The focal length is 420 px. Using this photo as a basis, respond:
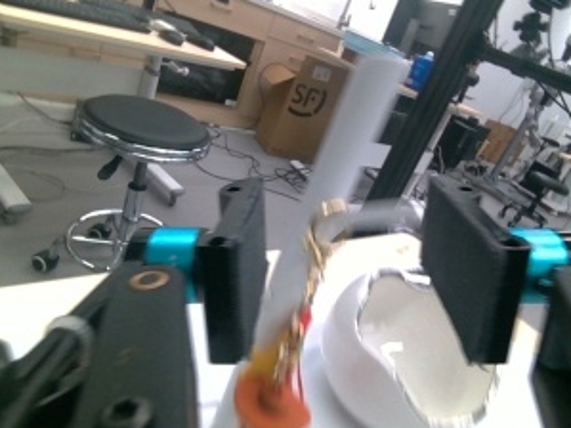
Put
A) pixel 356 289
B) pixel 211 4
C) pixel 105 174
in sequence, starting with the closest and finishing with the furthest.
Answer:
pixel 356 289 → pixel 105 174 → pixel 211 4

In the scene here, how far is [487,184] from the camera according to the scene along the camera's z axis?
387.8 cm

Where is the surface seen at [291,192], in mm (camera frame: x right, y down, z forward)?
(35, -122, 2303)

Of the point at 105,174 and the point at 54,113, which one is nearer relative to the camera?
the point at 105,174

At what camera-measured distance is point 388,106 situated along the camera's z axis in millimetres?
165

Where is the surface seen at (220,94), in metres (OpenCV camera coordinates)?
(-0.426, -0.792, 2.767)

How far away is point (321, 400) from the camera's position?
1.043ft

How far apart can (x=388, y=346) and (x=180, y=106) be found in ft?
8.357

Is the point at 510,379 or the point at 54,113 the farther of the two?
the point at 54,113

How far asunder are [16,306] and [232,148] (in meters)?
2.278

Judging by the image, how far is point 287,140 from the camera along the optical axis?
263.0 cm

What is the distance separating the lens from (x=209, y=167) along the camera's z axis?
2.216 m

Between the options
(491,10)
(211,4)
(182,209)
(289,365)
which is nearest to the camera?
(289,365)

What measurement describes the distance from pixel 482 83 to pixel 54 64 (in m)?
3.587

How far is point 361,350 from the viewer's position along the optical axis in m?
0.272

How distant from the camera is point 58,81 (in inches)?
62.35

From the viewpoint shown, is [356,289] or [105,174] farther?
[105,174]

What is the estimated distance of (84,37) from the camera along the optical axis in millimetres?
1127

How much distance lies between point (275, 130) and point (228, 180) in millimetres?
588

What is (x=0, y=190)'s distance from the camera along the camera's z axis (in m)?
1.360

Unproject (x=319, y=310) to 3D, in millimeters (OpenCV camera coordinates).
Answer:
(35, 96, 414)

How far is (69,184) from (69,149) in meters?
0.302

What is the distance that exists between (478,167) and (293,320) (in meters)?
4.378
